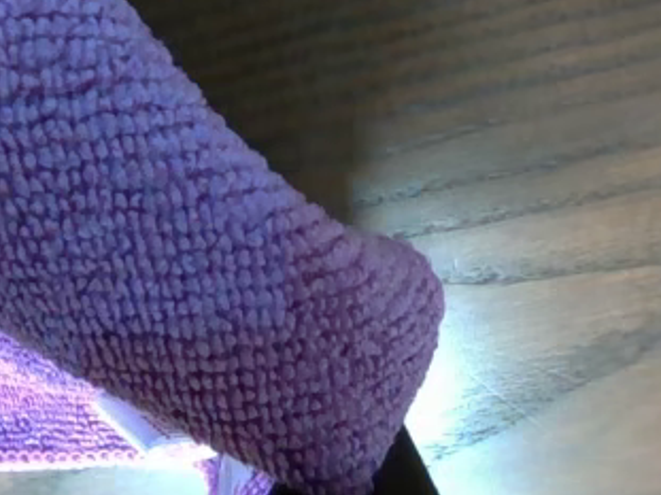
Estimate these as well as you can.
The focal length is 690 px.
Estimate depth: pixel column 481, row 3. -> 4.4 inches
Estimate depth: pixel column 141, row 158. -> 3.4 inches
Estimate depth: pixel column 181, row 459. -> 5.9 inches
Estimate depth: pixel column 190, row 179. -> 3.5 inches
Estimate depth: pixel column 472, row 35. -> 4.5 inches
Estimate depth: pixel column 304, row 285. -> 3.5 inches
